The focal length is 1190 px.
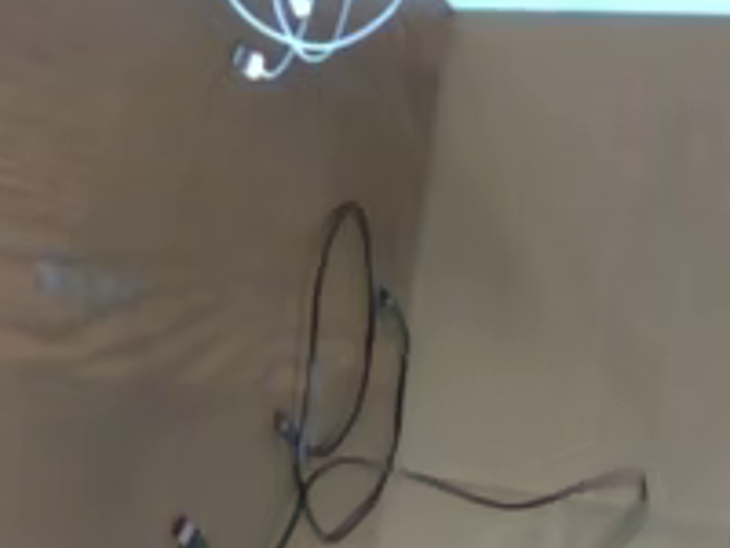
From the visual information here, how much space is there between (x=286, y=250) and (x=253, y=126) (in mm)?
97

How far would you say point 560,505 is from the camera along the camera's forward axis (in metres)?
0.99

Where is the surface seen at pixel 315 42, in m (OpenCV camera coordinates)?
(-0.033, -0.155, 0.794)

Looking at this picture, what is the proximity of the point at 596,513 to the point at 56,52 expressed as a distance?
0.63 metres

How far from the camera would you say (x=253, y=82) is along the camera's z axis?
0.72 meters

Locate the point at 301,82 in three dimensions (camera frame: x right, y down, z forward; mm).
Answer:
(-43, -126, 782)

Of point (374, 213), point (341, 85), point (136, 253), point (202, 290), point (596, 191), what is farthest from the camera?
point (596, 191)

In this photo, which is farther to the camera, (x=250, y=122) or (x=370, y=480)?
(x=370, y=480)

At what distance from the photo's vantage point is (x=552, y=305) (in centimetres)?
100.8

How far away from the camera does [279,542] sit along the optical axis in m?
0.83

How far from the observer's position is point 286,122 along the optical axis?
30.11 inches

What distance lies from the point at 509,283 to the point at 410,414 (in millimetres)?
142

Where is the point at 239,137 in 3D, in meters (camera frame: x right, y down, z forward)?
(-0.075, -0.081, 0.706)

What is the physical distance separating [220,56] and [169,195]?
0.09 meters

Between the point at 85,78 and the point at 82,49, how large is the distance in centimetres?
1.4

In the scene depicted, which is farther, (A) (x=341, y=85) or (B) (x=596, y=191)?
(B) (x=596, y=191)

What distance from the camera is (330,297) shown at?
871 millimetres

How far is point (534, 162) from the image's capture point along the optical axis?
1.03 m

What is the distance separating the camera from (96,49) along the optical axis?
56.1cm

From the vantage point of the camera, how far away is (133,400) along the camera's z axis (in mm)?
623

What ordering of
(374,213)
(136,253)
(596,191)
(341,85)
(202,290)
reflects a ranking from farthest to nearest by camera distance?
(596,191)
(374,213)
(341,85)
(202,290)
(136,253)

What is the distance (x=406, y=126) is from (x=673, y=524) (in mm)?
388
